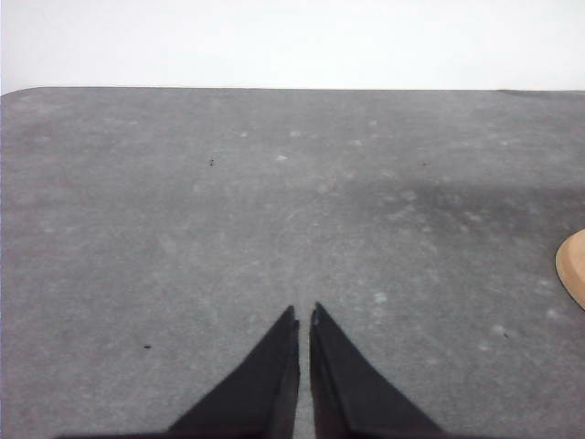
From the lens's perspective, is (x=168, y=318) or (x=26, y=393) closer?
(x=26, y=393)

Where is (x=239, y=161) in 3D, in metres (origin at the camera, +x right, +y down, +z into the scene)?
(-0.074, -0.065, 0.468)

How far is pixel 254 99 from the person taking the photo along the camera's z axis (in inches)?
25.77

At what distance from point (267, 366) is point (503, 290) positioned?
0.260 metres

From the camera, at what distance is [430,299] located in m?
0.290

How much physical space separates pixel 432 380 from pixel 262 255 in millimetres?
152

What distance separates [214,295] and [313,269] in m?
0.076

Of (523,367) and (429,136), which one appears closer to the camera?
(523,367)

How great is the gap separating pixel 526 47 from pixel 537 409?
64.4 centimetres

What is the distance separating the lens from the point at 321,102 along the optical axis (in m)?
0.648

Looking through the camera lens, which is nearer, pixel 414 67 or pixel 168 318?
pixel 168 318

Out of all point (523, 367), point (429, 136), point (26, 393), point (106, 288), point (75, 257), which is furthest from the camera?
point (429, 136)

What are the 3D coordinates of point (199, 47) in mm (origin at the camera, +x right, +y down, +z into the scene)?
(-165, -271, 658)

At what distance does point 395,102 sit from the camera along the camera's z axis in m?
0.651

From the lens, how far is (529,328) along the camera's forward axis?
0.271m

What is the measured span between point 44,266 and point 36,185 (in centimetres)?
14.0

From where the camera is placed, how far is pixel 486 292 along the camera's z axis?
0.298 meters

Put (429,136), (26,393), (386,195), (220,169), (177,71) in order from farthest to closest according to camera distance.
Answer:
1. (177,71)
2. (429,136)
3. (220,169)
4. (386,195)
5. (26,393)

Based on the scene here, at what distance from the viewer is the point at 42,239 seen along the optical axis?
33.9cm

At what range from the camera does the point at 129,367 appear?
0.785 ft

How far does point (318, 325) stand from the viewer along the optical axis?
0.112 meters

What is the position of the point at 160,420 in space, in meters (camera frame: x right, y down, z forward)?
(-0.074, 0.103, 0.213)

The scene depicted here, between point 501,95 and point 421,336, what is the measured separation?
0.575 m
